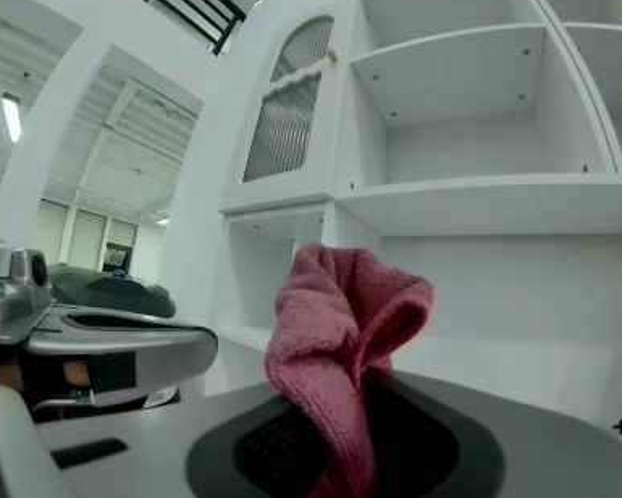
The camera is separated from the cloth at (344, 335) by 9.0cm.
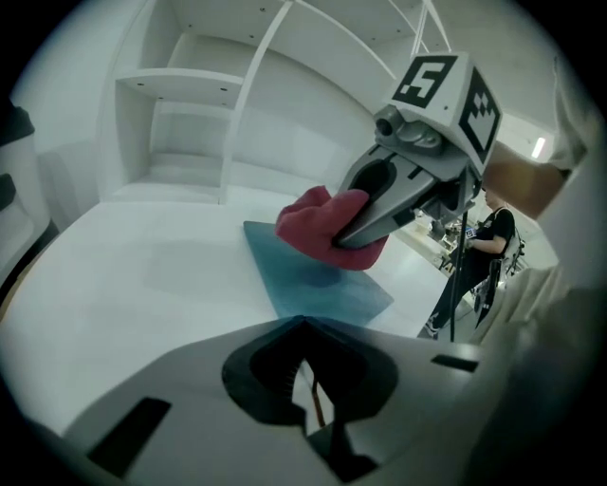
The camera is separated from the notebook at (318, 280) by 16.8cm.
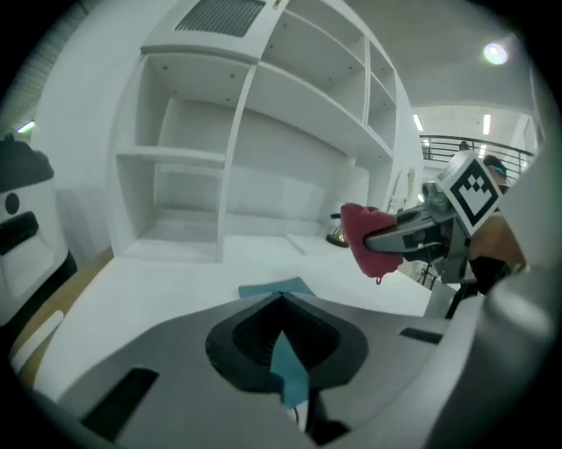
The camera is separated from the cloth at (360, 234) by 17.7cm.
